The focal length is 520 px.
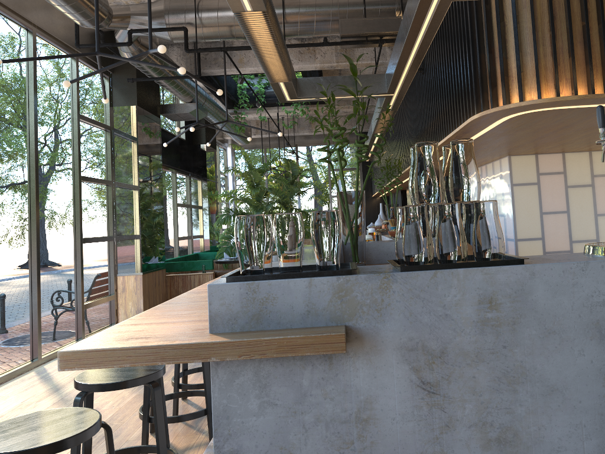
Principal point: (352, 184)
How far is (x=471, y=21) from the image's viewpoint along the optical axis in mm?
3762

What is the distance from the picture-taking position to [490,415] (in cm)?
162

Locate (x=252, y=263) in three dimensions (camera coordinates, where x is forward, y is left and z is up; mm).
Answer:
(1674, 319, -250)

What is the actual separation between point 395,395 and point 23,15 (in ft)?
19.8

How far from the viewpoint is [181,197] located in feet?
37.1

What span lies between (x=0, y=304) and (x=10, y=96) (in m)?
2.15

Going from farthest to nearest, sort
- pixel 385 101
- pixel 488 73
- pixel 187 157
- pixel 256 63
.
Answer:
pixel 187 157 → pixel 256 63 → pixel 385 101 → pixel 488 73

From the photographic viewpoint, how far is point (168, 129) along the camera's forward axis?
10.4m

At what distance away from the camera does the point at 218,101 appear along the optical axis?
12.0 meters

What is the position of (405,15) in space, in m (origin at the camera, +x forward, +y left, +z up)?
(2.75, -0.28, 0.89)

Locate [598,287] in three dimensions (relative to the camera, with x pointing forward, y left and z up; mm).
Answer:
(1653, -776, -321)

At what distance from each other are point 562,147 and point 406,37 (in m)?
3.60

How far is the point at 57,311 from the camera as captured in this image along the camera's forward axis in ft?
20.4

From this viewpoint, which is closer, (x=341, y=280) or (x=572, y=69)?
(x=341, y=280)

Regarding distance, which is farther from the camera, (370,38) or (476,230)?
(370,38)

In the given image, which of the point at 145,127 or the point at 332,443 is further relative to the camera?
the point at 145,127

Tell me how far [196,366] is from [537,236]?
13.3ft

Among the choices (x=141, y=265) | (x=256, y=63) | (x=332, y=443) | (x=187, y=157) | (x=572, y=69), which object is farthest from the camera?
(x=187, y=157)

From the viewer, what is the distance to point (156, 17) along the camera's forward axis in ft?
19.1

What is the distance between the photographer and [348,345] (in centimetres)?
162

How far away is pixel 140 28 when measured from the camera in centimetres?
590

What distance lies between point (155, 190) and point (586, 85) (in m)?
7.00

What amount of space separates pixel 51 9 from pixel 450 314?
6.54 metres
